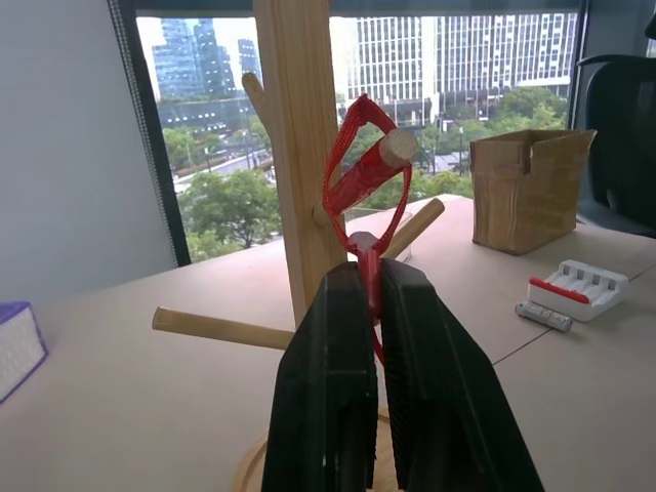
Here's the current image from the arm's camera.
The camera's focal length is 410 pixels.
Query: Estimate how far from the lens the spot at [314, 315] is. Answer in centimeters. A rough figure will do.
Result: 8 cm
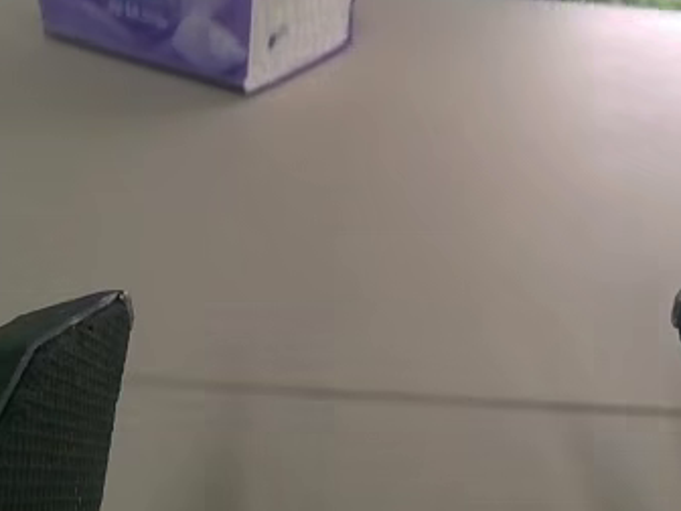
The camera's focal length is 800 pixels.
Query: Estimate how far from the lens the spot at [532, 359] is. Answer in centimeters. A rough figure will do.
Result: 22 cm
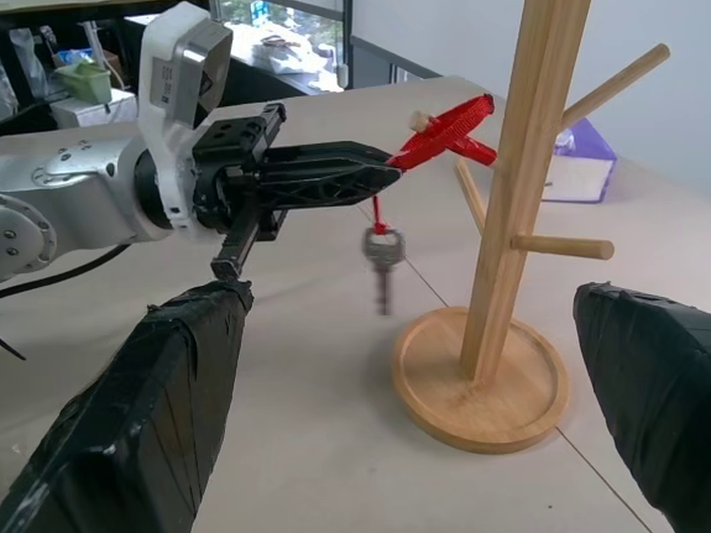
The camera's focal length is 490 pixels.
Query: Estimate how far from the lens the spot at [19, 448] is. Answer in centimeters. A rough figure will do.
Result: 31 cm
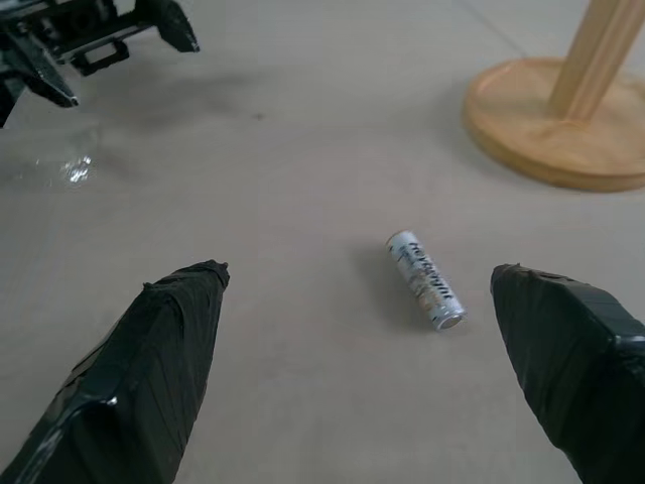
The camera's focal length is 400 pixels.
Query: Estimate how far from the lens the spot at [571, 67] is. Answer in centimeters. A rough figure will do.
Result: 22 cm
